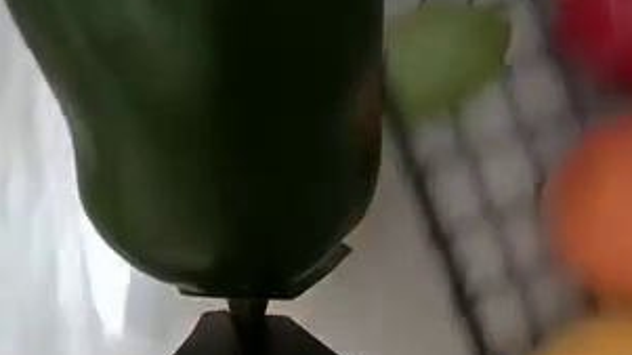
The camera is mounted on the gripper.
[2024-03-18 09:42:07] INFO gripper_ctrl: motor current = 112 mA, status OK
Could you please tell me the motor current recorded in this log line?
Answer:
112 mA
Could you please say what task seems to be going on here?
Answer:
Picking up or moving produce
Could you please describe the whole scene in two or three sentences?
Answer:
A large, dark green object that looks like a vegetable fills the upper left of the view, very close to the camera, with a dark gripper tip at the bottom edge. On the right, blurry light green, red and orange items sit on or near a dark grid over a pale surface. The left side shows a bright, shiny grayish-white surface.
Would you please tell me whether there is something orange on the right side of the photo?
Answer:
Yes, there is a blurry orange item on the right side.
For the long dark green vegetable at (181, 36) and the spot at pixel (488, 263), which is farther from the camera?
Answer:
spot at pixel (488, 263)
